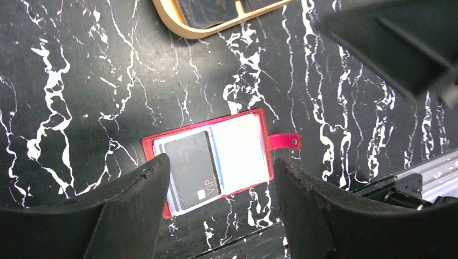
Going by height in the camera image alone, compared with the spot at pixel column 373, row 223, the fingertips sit higher.
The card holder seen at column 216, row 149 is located 5.5 inches from the end effector's fingertips.
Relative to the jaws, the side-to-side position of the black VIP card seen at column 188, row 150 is 1.6 inches to the left.
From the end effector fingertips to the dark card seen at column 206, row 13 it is 7.1 inches.
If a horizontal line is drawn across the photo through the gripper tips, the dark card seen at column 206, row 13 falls above it.
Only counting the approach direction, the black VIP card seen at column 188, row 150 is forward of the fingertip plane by 2.9 inches.
